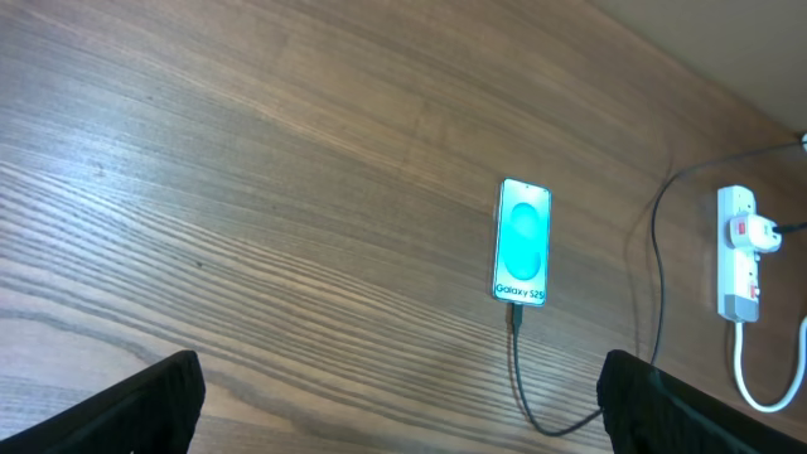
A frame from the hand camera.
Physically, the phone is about 0.14 meters in length.
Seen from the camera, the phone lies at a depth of 0.49 meters.
